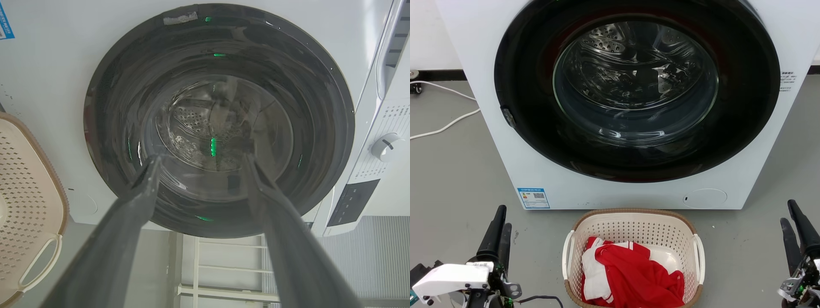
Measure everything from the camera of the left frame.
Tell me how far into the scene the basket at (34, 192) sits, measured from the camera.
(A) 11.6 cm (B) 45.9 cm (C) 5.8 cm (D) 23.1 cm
(B)
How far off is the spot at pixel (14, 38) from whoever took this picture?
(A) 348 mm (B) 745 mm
(A)
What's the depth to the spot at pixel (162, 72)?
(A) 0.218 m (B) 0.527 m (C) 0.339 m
(C)
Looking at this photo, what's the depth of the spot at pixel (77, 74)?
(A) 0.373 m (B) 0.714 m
(A)
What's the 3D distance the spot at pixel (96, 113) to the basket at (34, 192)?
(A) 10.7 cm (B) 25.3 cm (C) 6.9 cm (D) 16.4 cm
(B)
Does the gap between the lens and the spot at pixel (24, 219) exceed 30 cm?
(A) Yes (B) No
(A)
